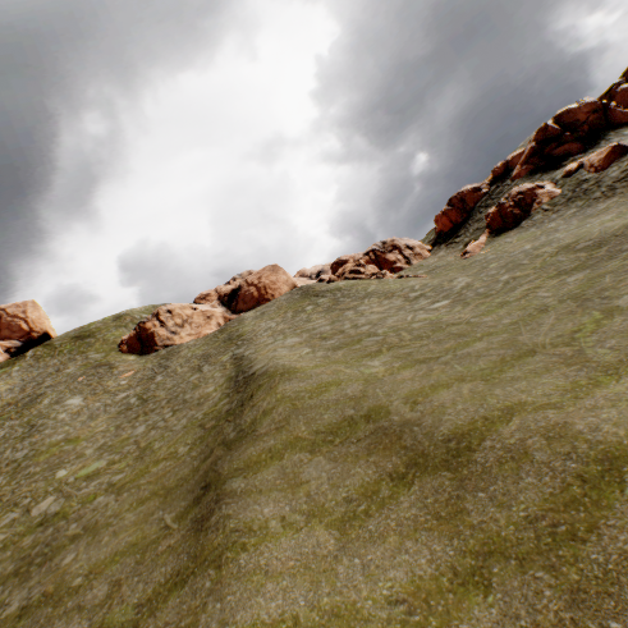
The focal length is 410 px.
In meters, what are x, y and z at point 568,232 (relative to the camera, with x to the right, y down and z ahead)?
(16.70, -5.44, 27.70)

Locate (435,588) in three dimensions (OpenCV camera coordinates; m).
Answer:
(2.17, 4.97, 7.78)

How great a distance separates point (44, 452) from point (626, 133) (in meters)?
55.0

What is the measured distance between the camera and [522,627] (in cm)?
662

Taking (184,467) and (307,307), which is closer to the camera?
(184,467)

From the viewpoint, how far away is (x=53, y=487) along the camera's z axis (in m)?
22.5

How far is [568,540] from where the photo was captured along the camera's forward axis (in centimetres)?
738

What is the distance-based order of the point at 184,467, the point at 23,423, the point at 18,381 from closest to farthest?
the point at 184,467 → the point at 23,423 → the point at 18,381

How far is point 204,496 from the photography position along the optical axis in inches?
529

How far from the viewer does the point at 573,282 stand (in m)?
19.3

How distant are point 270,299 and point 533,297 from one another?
113 ft

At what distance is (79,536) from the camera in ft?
52.9

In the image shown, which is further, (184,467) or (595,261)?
(595,261)

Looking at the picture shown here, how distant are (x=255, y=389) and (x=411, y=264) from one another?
34.2 metres

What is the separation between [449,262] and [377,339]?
845 inches

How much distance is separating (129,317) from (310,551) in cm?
6882

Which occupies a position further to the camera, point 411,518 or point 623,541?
point 411,518

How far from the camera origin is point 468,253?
38638mm

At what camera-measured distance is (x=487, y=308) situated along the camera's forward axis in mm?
21550

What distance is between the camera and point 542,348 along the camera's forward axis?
14421 millimetres

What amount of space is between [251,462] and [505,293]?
1624cm

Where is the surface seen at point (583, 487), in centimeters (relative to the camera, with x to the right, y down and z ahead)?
(502, 323, 809)

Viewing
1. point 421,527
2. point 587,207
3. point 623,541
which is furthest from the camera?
point 587,207
